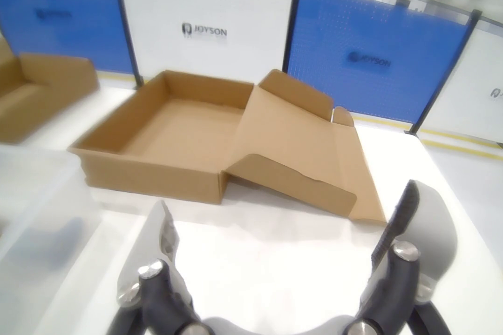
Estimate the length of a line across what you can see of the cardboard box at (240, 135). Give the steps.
Real span: about 48.9 cm
Edge pixels: (104, 120), (361, 150)
Span in pixels = sqrt((361 - 104)^2 + (150 - 120)^2) = 259 px
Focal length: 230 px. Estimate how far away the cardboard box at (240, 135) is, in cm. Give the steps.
Depth = focal length * real span / span in pixels = 230 * 48.9 / 259 = 43.4 cm
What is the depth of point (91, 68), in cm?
50.9
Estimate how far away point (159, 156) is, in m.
0.40
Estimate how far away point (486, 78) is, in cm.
206.6
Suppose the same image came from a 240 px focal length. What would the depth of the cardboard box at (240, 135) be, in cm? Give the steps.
Depth = focal length * real span / span in pixels = 240 * 48.9 / 259 = 45.3 cm
